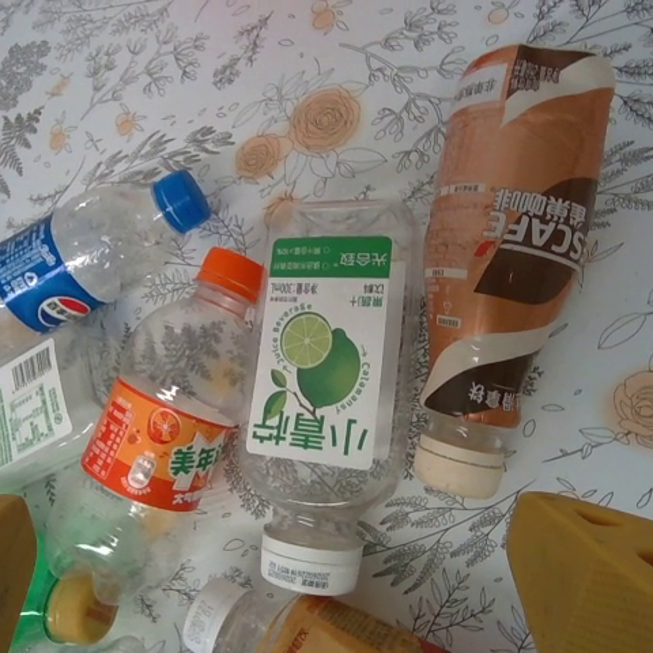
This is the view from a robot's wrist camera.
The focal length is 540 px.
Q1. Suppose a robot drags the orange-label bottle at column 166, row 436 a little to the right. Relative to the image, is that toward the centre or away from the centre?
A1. toward the centre

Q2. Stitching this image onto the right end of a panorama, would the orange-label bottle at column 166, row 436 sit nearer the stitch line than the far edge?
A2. yes

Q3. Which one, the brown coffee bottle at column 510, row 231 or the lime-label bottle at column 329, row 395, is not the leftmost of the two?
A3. the brown coffee bottle

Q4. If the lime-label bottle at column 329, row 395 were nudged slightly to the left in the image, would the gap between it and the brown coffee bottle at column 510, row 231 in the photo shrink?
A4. no

